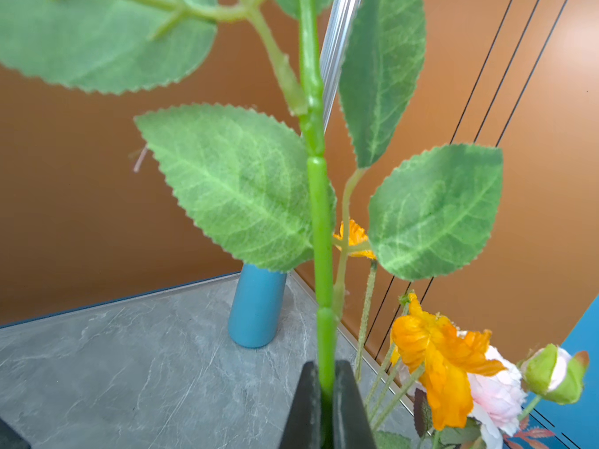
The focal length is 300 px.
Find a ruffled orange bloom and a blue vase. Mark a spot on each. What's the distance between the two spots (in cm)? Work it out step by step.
Ruffled orange bloom: at (427, 349), depth ≈ 15.6 cm
Blue vase: at (256, 309), depth ≈ 55.0 cm
Difference in the image plane ≈ 21.6 cm
Depth difference = 55.0 − 15.6 = 39.4 cm
Total distance = √(difference in the image plane² + depth difference²) = √(21.6² + 39.4²) = 44.9 cm
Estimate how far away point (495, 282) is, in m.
0.50
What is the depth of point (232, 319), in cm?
58.0
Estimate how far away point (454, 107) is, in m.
0.53
